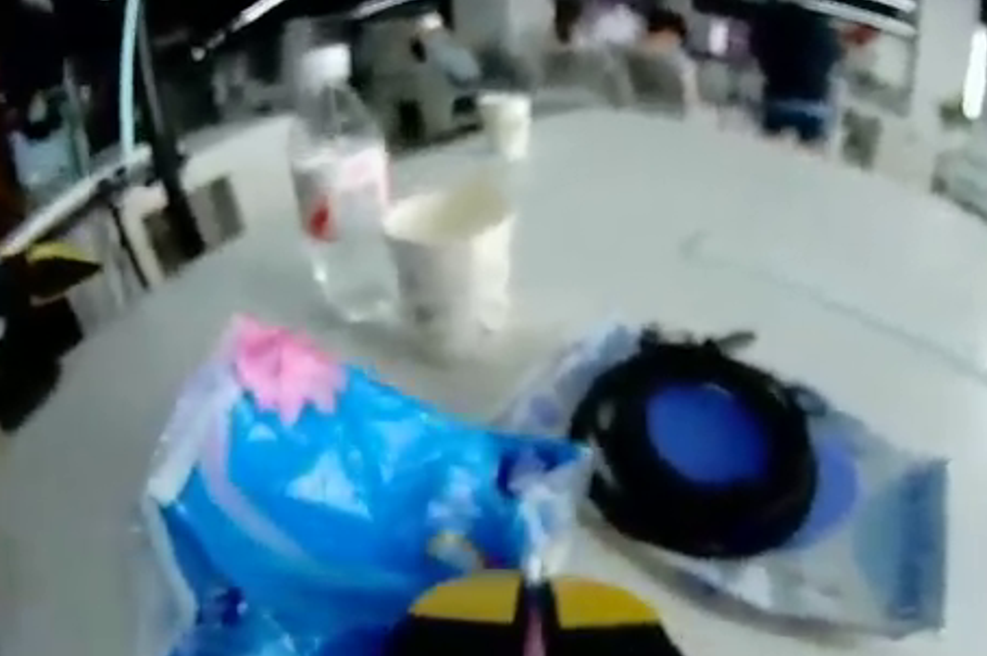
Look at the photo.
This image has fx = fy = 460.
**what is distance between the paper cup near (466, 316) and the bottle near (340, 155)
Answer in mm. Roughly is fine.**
118

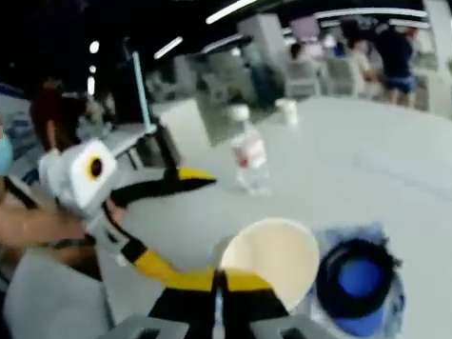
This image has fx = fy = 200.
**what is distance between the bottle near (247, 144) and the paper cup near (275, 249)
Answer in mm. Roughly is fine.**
256

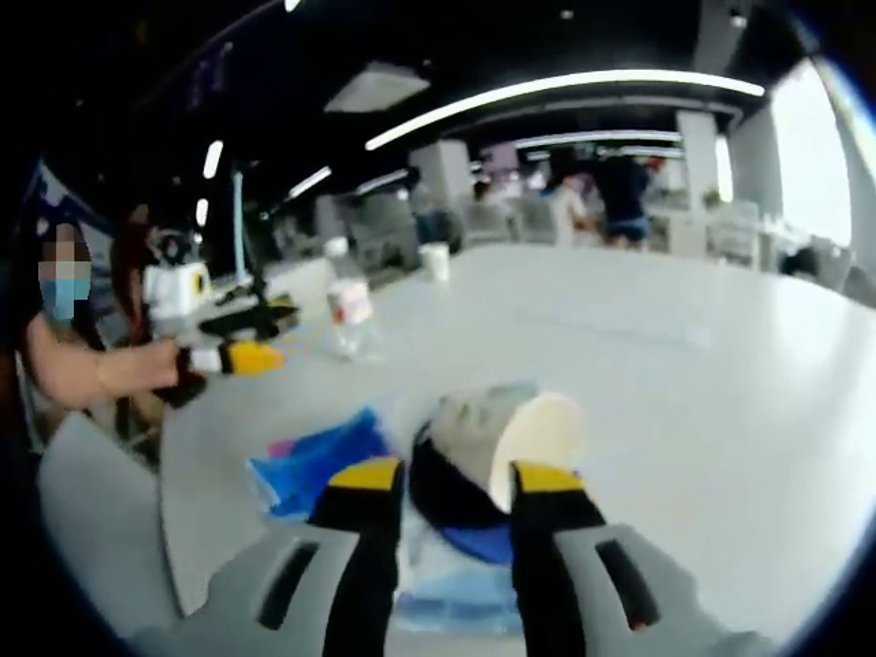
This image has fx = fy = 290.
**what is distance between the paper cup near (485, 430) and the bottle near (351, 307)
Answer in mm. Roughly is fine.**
287

